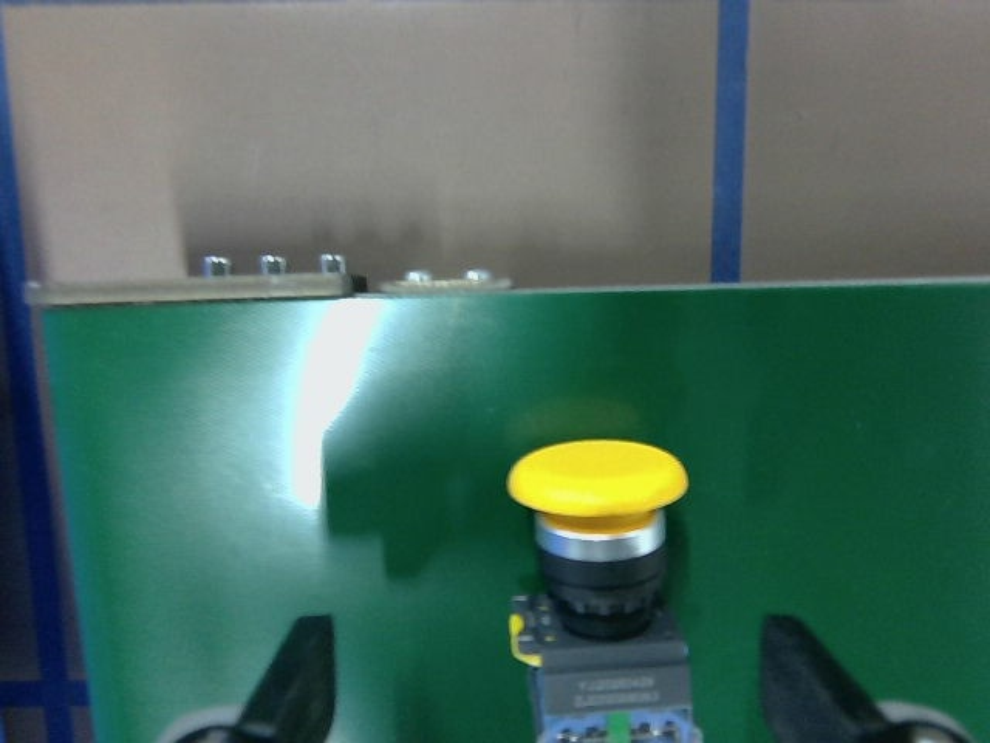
(1) How far left or right of the fingertips is the yellow-capped button near (593, 479)? Round it.
Solution: 0.01 metres to the right
